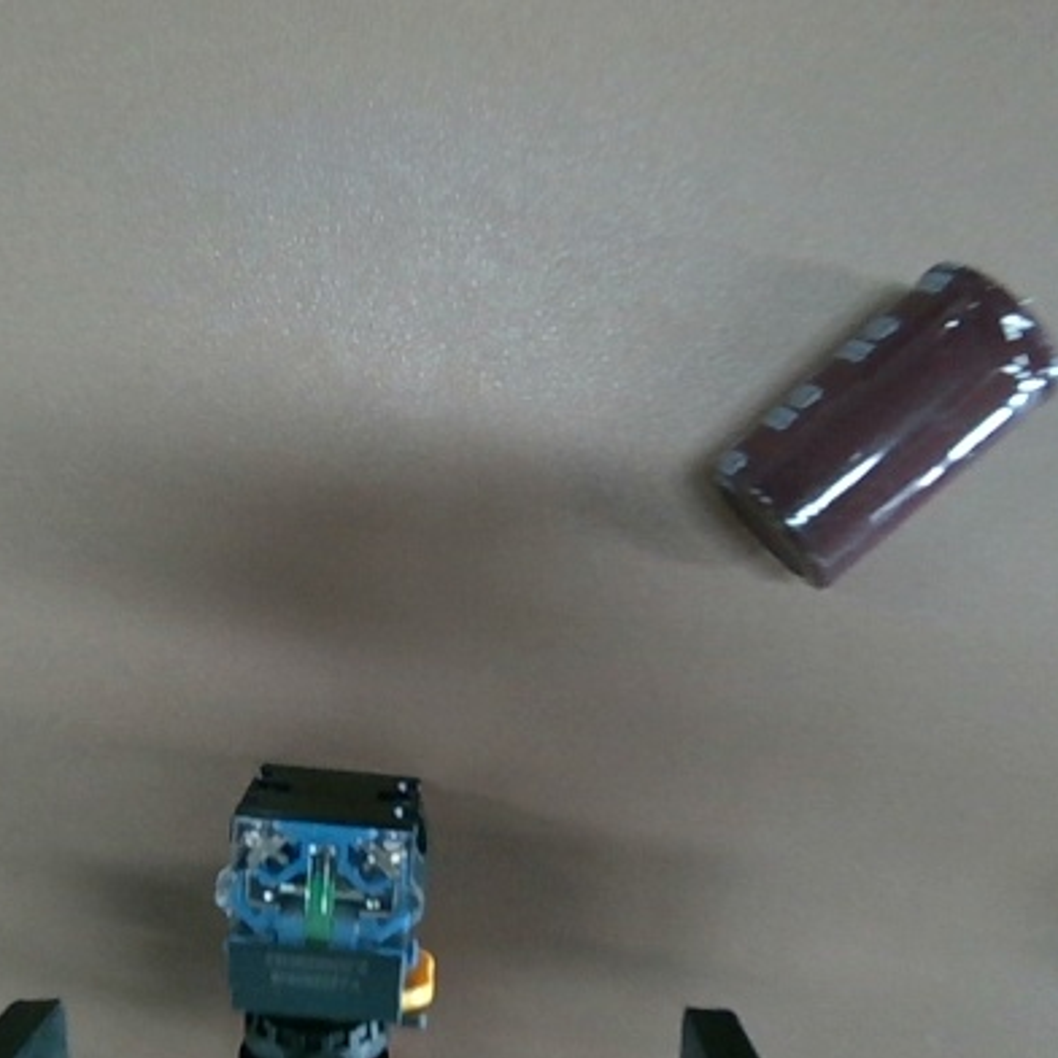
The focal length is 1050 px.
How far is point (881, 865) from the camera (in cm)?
21.4
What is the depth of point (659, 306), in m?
0.189
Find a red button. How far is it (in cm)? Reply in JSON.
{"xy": [317, 1013], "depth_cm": 19.2}
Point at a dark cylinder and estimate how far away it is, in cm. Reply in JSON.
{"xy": [894, 419], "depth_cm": 17.0}
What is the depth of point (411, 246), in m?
0.187
